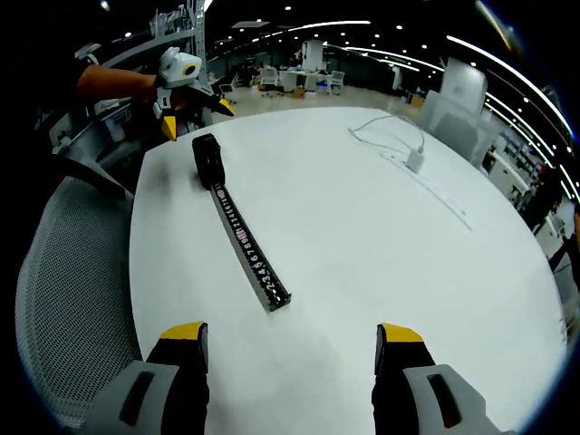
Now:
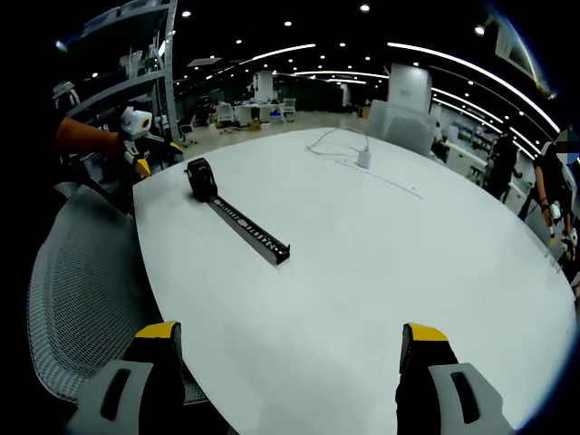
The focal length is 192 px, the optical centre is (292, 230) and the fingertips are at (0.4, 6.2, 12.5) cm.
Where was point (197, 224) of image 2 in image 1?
[192, 217]
